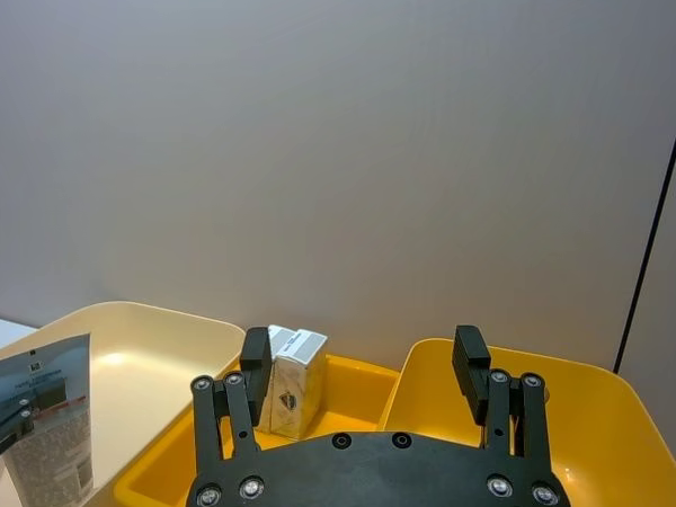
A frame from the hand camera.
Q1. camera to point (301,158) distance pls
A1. Depth: 46.2 centimeters.

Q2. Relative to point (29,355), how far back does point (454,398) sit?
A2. Point (454,398) is farther by 16.0 centimeters.

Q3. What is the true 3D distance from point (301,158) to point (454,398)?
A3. approx 30.3 centimeters

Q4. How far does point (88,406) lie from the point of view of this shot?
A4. 35.8 centimeters or so.

